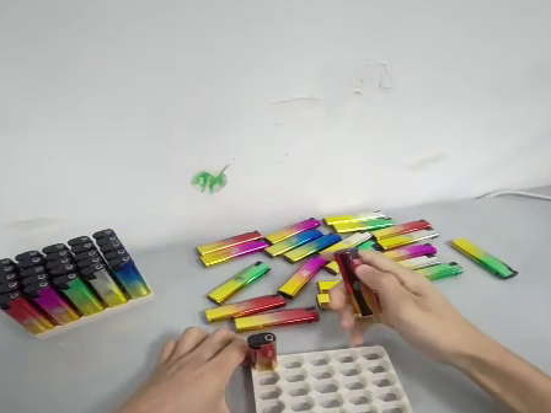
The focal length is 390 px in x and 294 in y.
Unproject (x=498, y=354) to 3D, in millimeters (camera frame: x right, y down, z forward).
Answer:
(156, 138, 259)

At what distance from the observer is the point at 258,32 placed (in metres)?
0.37

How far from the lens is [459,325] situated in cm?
27.3

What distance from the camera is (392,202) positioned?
21.96 inches

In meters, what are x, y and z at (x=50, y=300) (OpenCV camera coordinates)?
(-0.199, 0.111, 0.332)

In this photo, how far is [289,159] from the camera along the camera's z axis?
1.456ft

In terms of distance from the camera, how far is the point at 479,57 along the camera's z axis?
0.41m

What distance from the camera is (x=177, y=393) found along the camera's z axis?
9.59 inches

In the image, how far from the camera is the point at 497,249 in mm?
630

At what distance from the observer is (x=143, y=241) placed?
450 millimetres

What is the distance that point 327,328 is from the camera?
360 mm

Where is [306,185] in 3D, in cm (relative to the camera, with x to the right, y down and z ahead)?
(3.7, -3.1, 47.4)
